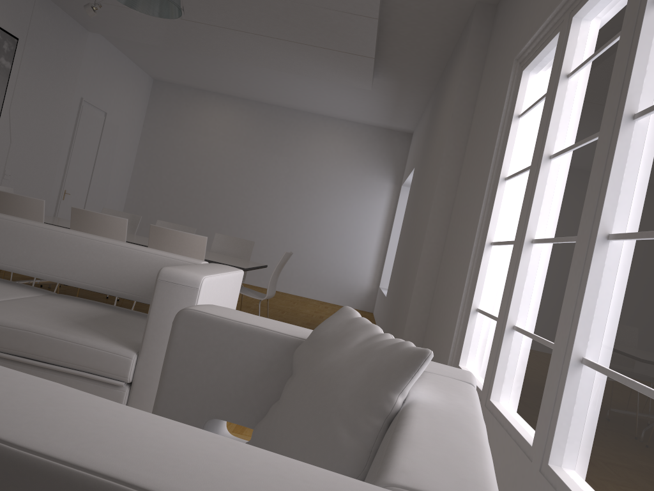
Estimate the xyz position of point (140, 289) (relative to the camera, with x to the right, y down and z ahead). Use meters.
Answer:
(-0.92, 0.27, 2.79)

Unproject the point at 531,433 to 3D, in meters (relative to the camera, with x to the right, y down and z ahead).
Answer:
(0.78, 0.76, 2.15)

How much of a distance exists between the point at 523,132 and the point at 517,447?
187 cm

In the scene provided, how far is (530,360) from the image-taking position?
2.35m

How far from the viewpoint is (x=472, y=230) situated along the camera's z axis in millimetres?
3916

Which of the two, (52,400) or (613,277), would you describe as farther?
(613,277)

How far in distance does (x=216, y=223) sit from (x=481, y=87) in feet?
23.2

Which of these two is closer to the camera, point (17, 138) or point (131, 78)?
point (17, 138)

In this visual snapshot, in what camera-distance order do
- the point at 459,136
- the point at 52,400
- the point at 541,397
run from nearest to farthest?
the point at 52,400, the point at 541,397, the point at 459,136

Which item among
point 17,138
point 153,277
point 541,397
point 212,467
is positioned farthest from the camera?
point 17,138

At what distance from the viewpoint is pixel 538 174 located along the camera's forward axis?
8.73 ft

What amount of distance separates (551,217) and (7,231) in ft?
8.61

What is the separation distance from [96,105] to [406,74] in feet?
16.5

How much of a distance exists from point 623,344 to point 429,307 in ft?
11.2

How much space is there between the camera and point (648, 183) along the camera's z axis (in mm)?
1680

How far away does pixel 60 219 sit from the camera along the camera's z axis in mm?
5928

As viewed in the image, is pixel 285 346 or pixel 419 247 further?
pixel 419 247

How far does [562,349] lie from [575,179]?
2.46 ft

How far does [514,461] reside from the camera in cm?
213

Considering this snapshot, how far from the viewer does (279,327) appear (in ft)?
4.78

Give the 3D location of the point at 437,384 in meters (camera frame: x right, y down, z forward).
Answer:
(0.23, 0.31, 1.17)

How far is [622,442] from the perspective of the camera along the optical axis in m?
1.51

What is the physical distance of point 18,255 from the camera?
2830 millimetres
